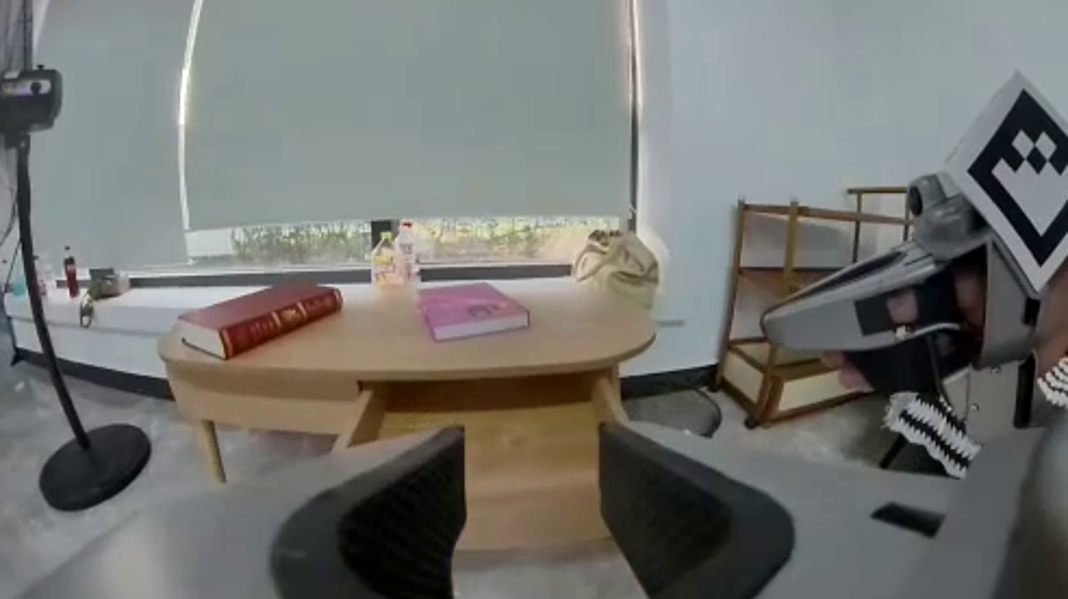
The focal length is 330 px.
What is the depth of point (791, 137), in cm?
100.4
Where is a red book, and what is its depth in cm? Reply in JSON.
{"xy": [259, 317], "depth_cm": 46.5}
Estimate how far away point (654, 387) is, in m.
1.07
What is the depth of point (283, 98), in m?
0.91
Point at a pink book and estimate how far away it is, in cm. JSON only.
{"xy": [476, 309], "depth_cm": 55.8}
